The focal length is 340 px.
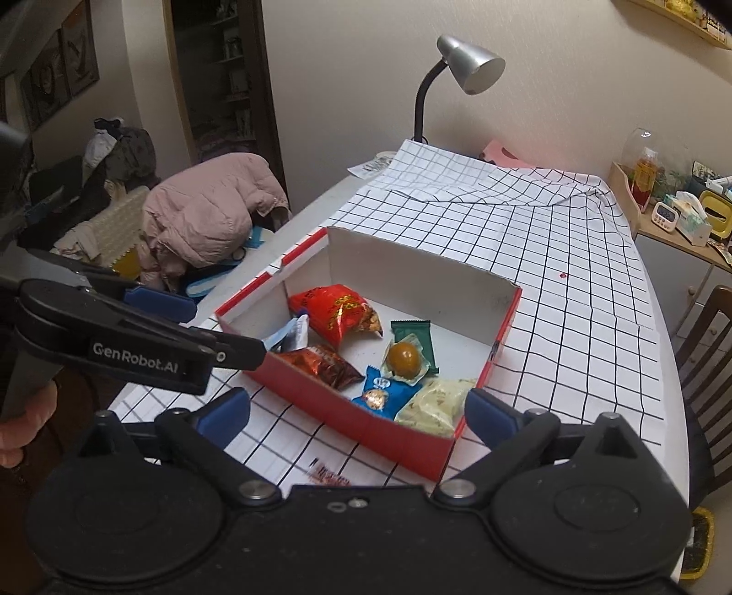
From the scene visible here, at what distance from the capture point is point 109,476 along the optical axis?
1.94 inches

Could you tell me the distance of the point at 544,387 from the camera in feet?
1.245

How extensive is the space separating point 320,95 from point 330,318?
106.2 centimetres

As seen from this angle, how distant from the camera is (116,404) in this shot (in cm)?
38.9

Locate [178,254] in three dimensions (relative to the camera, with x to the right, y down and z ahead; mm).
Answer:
(-597, -189, 1008)

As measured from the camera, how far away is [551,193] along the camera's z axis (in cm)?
75.3

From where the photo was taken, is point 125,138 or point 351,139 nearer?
point 351,139

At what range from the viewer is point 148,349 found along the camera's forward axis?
0.105m

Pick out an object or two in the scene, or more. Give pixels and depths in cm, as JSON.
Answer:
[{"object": "pale packet", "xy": [434, 402], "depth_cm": 33.3}, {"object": "blue biscuit pack", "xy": [382, 393], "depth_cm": 35.1}, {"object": "dark red packet", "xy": [320, 366], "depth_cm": 35.4}, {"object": "egg pack", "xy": [403, 357], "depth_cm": 38.4}, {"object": "red bag", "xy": [340, 311], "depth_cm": 41.0}, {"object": "small red wrapper", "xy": [327, 473], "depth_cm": 31.7}]

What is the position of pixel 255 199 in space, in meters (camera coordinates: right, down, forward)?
(-0.362, -0.391, 1.118)

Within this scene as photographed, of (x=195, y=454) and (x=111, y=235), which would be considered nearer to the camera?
(x=195, y=454)

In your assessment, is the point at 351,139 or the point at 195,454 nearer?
the point at 195,454

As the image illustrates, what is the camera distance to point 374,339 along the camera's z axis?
18.13 inches

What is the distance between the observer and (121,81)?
4.259ft

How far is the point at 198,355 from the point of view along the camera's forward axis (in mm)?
125

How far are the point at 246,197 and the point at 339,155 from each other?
396 mm

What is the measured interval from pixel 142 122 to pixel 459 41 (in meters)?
1.813

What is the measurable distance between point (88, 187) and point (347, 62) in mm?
1692
